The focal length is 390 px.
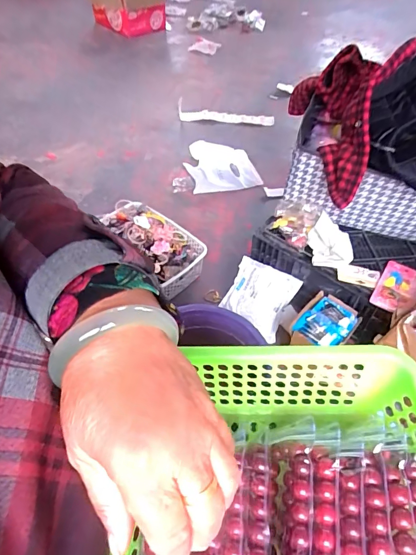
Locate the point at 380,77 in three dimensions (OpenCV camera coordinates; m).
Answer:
(0.299, -0.346, 0.675)

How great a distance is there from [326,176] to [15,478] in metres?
0.76

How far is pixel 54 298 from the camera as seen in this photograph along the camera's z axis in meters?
0.22

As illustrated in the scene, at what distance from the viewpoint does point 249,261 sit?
96.0 centimetres

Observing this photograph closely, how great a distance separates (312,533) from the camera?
0.26 metres

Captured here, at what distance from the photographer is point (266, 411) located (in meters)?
0.37

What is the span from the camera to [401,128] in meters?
0.66

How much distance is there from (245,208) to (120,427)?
116.5 centimetres

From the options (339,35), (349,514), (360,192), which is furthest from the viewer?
(339,35)

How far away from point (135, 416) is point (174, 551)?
0.06 metres

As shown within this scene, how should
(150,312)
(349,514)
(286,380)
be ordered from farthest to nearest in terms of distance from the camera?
(286,380), (349,514), (150,312)

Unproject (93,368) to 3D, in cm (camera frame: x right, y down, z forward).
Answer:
(-5.8, 4.6, 19.5)

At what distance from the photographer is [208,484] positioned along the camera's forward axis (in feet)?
0.61

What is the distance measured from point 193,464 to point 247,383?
17.1cm

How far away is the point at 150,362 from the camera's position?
0.675 feet

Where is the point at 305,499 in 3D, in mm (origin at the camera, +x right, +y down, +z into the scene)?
(70, 158, 272)

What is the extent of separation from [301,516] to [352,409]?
0.400 ft

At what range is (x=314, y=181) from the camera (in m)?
0.83

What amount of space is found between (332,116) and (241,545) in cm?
90.6

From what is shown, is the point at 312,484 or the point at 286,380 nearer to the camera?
the point at 312,484

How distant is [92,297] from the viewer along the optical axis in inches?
8.44

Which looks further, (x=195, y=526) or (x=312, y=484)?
(x=312, y=484)

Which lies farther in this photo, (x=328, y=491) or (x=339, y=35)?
(x=339, y=35)
